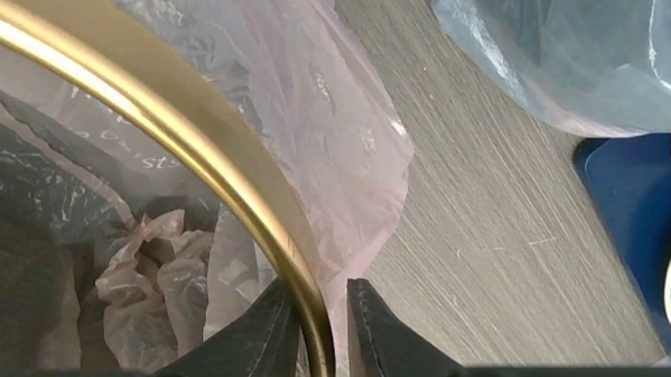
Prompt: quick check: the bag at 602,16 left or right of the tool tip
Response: right

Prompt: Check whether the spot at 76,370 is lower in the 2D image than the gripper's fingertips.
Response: yes

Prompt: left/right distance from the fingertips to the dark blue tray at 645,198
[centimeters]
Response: right by 28.7

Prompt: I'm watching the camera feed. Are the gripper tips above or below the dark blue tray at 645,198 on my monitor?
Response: below

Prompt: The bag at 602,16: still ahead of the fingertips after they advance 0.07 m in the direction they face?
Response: yes

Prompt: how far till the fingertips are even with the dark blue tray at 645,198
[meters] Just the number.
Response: 0.229

